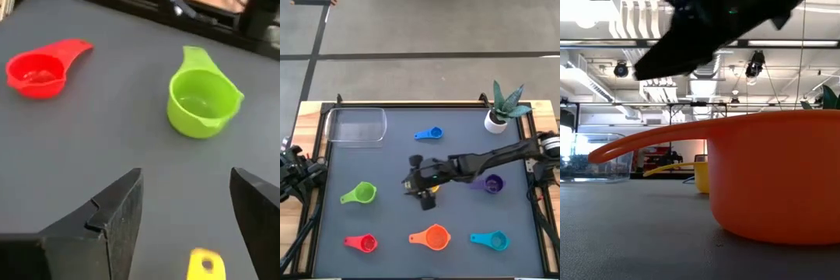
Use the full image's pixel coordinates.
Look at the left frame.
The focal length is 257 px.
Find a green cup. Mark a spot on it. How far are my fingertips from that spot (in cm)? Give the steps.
Where the fingertips would meet: at (192, 183), depth: about 10.9 cm
Green cup: at (203, 100), depth: about 33.3 cm
Forward = object depth - fingertip depth = 33.3 - 10.9 = 22.4 cm
Right of the fingertips: about 3.7 cm
Down from the fingertips: about -6.9 cm
Distance = sqrt(forward^2 + right^2 + down^2) = sqrt(22.4^2 + 3.7^2 + (-6.9)^2) = 23.7 cm
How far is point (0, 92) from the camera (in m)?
0.29
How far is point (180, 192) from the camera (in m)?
0.27
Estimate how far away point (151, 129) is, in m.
0.30
